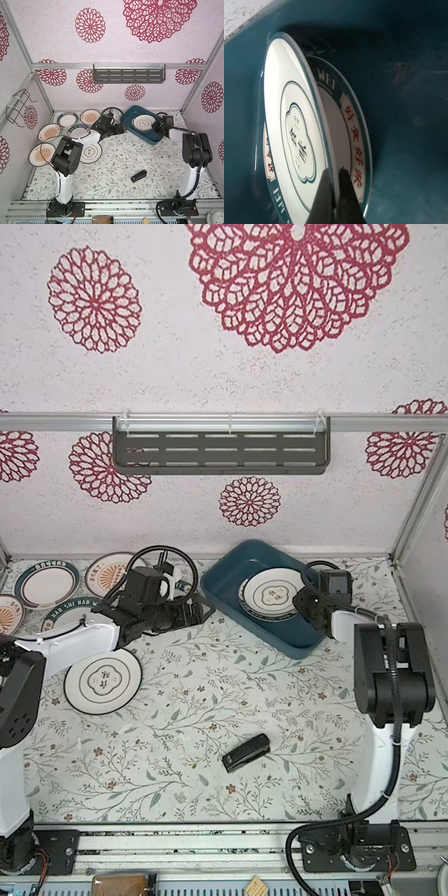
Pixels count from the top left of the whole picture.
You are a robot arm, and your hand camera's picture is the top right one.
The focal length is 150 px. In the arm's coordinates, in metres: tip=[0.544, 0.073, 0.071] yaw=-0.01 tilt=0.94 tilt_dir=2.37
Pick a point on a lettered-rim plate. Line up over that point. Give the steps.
Lettered-rim plate: at (353, 124)
Going straight down, the gripper lands at: (358, 167)
Offset right in the image: about -0.003 m
Offset up in the image: about 0.029 m
Image right, in the arm's axes = (cos(yaw), sin(yaw)) = (cos(-0.01), sin(-0.01)) = (1.000, -0.010)
Image up, in the arm's axes = (-sin(yaw), cos(yaw)) = (0.010, 1.000)
Move = offset right * image right + offset up * image up = -0.003 * (1.000, -0.010) + 0.029 * (0.010, 1.000) = (-0.003, 0.029) m
Goal = tip + move = (0.544, 0.073) + (-0.003, 0.029) = (0.541, 0.102) m
Length of the move = sqrt((-0.003)^2 + 0.029^2) = 0.029 m
Lined up before moving (within 0.02 m)? 0.029 >= 0.02, so no
